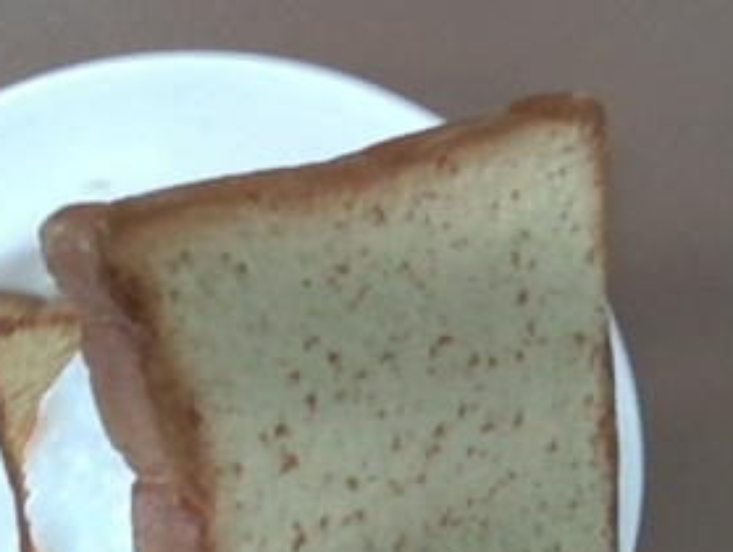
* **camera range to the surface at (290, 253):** 5.9 inches
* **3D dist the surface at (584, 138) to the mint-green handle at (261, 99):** No mint-green handle in view
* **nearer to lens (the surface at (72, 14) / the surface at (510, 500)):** The surface at (510, 500)
